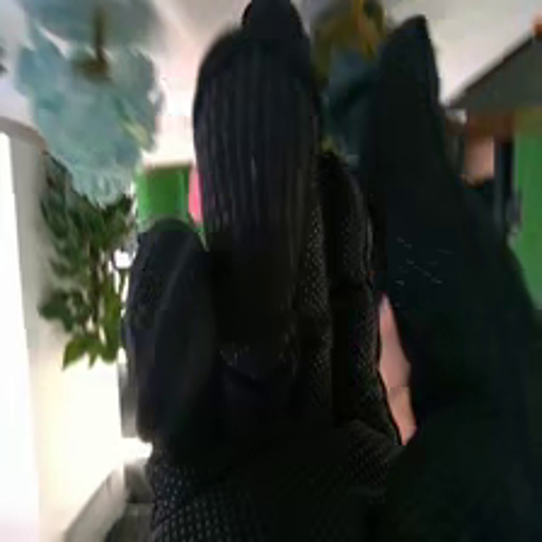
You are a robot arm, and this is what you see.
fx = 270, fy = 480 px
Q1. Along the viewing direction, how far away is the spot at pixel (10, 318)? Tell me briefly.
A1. Maybe 2.09 metres.

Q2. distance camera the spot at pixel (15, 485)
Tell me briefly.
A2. Roughly 2.18 metres.

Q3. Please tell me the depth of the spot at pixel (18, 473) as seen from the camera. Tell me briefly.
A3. Approximately 2.18 metres.

